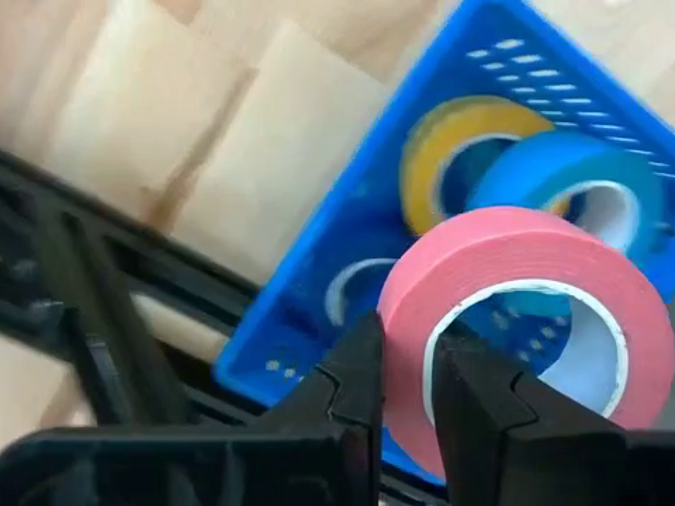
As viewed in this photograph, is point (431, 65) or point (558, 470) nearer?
point (558, 470)

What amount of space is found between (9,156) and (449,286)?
7.83 inches

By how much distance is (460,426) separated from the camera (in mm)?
73

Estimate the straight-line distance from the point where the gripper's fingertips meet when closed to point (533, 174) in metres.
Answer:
0.070

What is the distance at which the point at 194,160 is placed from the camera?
0.198m

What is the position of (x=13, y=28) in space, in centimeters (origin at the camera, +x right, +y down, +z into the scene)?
(-12.2, -8.4, 17.6)

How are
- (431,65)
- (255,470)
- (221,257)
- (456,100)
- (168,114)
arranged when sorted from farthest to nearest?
1. (221,257)
2. (168,114)
3. (456,100)
4. (431,65)
5. (255,470)

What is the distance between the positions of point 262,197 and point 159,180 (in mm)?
45

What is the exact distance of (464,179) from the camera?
17.1 cm

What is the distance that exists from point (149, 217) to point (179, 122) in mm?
47

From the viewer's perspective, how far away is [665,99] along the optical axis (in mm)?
178

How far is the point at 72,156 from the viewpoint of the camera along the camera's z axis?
0.199m

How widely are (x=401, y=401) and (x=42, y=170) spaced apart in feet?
0.624

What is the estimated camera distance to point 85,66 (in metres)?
0.182

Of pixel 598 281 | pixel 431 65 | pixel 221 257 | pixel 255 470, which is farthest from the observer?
pixel 221 257

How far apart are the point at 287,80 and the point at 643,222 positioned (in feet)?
0.458

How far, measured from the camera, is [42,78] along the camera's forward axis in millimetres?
184

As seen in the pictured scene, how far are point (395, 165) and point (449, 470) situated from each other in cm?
12.3

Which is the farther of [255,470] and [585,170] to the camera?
[585,170]

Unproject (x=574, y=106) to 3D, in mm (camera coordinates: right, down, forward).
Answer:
(76, -47, 142)

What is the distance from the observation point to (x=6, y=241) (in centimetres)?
17.4

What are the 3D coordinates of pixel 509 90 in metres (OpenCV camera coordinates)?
(0.064, -0.060, 0.165)

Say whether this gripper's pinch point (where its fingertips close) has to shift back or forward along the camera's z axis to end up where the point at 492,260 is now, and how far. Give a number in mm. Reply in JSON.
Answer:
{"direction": "back", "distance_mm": 23}

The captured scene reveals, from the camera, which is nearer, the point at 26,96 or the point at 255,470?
the point at 255,470

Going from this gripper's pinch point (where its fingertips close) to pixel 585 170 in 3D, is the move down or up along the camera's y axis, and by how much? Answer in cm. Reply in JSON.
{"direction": "up", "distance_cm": 4.6}

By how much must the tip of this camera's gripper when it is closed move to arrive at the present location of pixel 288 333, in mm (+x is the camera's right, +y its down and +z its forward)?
(-36, 14, 87)

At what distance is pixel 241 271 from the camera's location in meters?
0.222
